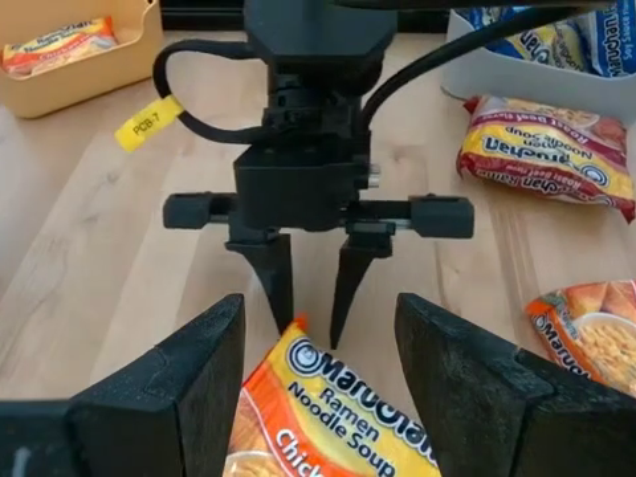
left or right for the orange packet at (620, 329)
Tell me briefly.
I'm going with right.
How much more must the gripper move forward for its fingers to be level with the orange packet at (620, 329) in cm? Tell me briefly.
Around 12 centimetres forward.
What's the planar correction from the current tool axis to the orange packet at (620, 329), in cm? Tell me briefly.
Shift 19 centimetres right and 8 centimetres down.
